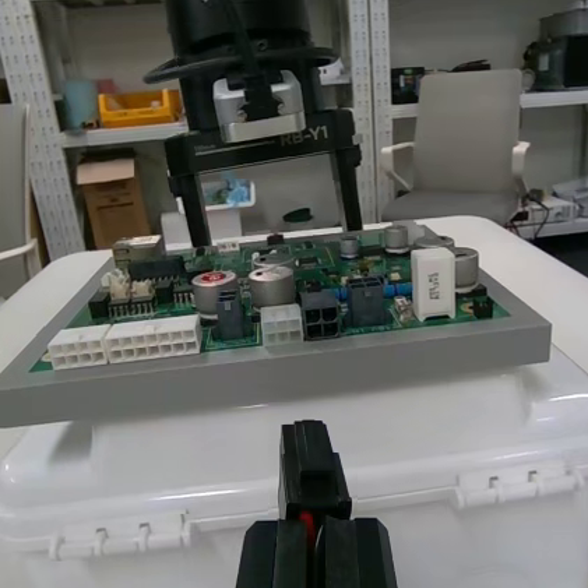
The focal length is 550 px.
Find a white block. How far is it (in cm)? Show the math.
Pixel: (433, 277)
Edge pixels: (432, 247), (432, 316)
Apparent span = 316 − 247 = 69 px
Real span ≈ 2.5 cm
Distance = focal length × real span ÷ apparent span = 550 × 2.5 ÷ 69 = 19.9 cm
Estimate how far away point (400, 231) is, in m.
0.28
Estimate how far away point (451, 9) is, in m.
2.91
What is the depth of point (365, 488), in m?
0.20
